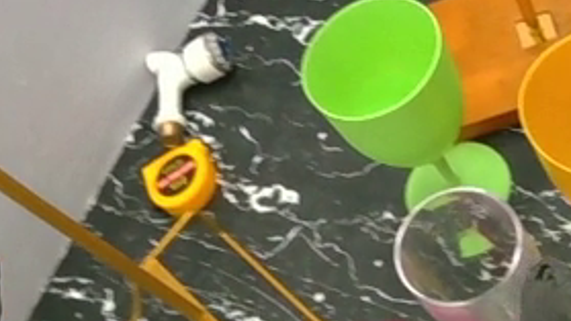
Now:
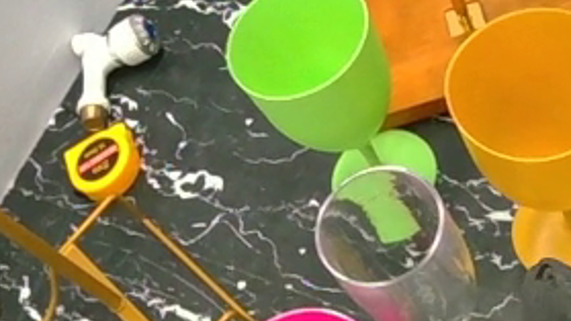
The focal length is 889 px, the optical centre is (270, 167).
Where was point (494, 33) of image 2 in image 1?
[564, 50]
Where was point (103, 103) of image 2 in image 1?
[179, 119]
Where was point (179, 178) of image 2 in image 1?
[254, 193]
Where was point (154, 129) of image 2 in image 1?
[230, 145]
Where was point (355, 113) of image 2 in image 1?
[428, 130]
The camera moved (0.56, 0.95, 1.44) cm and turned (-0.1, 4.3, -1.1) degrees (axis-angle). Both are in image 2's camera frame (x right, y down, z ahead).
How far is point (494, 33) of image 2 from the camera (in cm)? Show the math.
Match in image 1: (564, 50)
Lens distortion: small
Without the rotation = (564, 50) rotated by (0.1, -4.3, 1.1) degrees = (494, 56)
Parallax in y = 56 - 33 = 23 px
Pixels from centre = 56 - 167 = -111 px
Depth = (focal length · move down - pixels from centre · move ahead) / parallax = (889 · 0.95 - (-111) · 1.44) / 23 = (844.55 - (-159.84)) / 23 = 1004.39 / 23 = 43.7 cm
